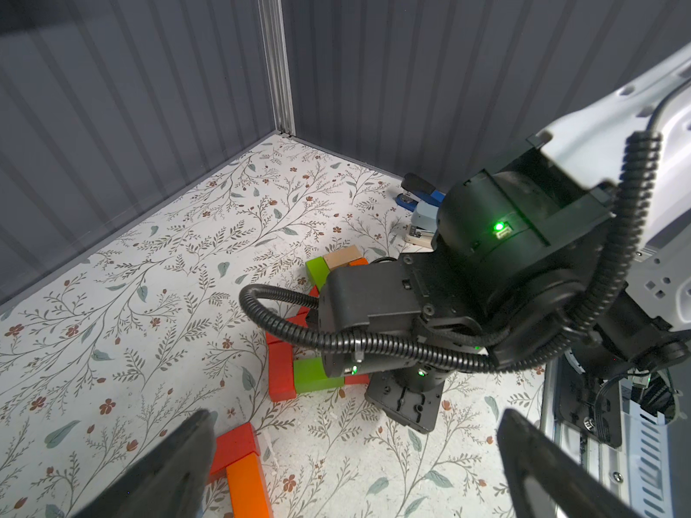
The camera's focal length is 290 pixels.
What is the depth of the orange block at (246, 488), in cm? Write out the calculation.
Actual span ≈ 3.3 cm
Opposite edges: (230, 493), (265, 484)
Span in pixels = √((265 - 230)² + (493 - 484)²) = 36 px
Depth = focal length × actual span / span in pixels = 290 × 3.3 / 36 = 26.6 cm
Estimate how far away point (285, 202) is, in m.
0.598
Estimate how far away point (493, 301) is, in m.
0.152
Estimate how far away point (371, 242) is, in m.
0.539
